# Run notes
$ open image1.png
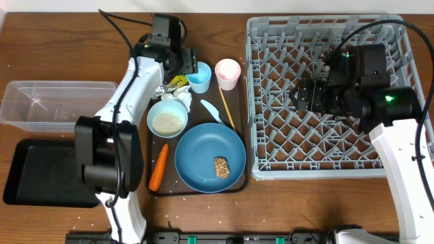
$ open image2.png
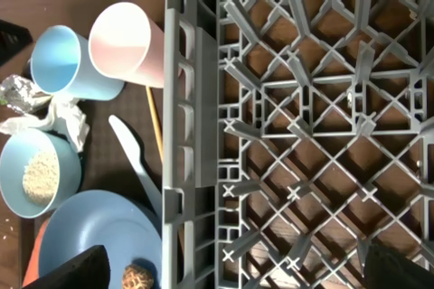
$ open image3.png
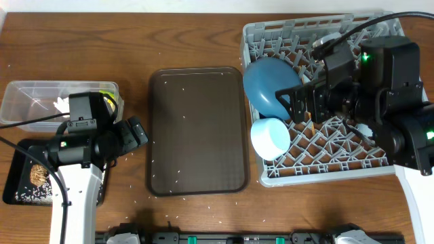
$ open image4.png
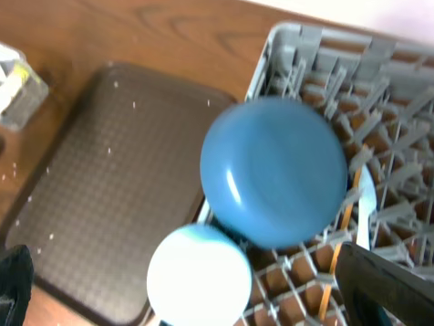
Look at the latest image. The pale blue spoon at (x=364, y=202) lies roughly 15.3 in from the fingertips.
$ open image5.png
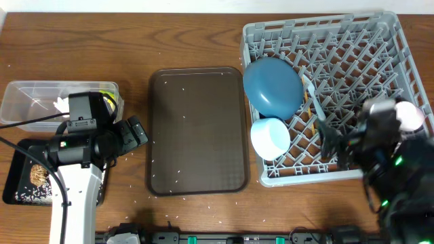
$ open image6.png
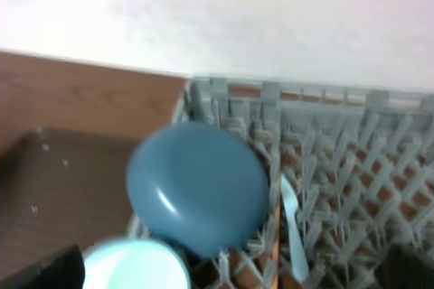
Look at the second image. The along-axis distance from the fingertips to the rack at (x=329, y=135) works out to 8.1 in.
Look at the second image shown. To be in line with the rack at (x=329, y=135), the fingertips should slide 3.6 in right.
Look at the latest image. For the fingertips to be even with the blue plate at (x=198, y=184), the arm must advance 9.6 in.
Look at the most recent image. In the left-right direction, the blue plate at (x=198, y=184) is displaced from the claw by 1.9 in left.
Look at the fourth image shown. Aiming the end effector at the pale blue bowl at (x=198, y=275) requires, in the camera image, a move down.
